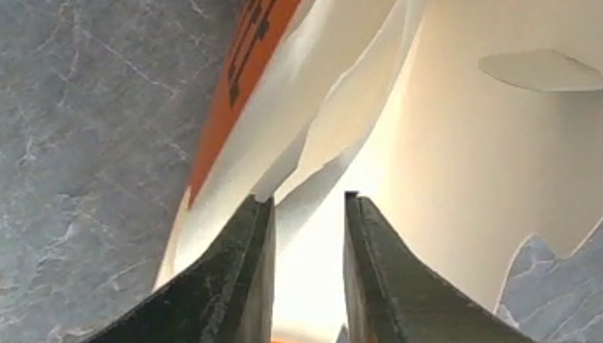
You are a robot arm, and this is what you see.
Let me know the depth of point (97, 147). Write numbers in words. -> Nine inches.
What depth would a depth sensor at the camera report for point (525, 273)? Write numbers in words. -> Eleven inches.
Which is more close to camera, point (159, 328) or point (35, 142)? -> Point (159, 328).
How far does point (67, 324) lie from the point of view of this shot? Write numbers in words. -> Nine inches.
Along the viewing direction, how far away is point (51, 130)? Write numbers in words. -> Nine inches.
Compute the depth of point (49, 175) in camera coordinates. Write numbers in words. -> Nine inches.
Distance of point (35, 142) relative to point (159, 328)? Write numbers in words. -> Six inches.
